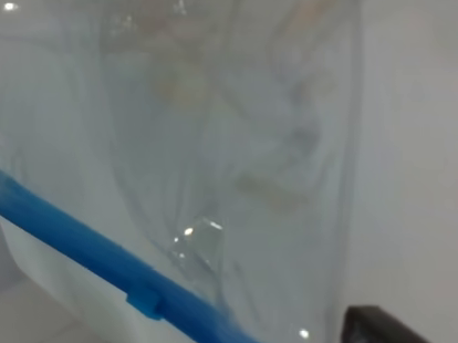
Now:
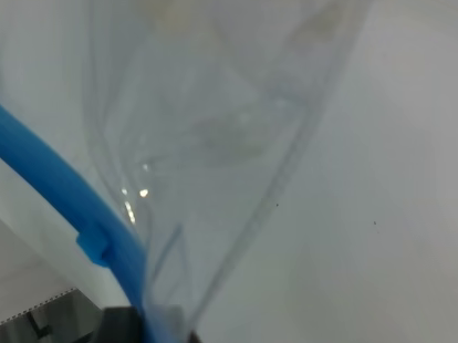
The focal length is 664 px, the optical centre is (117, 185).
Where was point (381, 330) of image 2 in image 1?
out of view
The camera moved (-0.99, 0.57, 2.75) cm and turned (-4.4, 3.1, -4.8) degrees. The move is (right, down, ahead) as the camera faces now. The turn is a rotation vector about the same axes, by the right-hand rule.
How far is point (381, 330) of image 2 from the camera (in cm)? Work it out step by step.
Same point in image 1: out of view, so can't triangulate
Depth ≈ 25.5 cm
